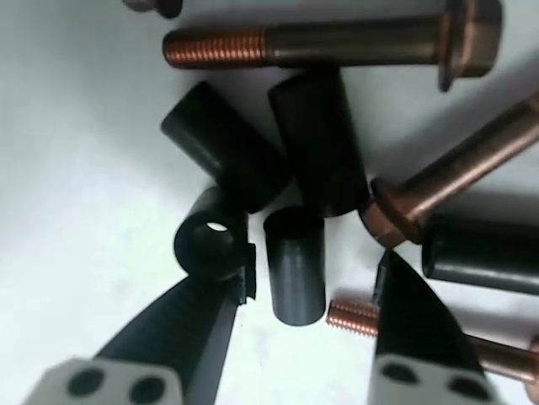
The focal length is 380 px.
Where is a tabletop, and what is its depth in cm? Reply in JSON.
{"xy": [77, 169], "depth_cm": 12.6}
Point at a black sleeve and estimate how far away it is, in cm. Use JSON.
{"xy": [295, 266], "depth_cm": 10.7}
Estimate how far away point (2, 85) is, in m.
0.116
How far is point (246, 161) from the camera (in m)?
0.094
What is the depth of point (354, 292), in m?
0.123
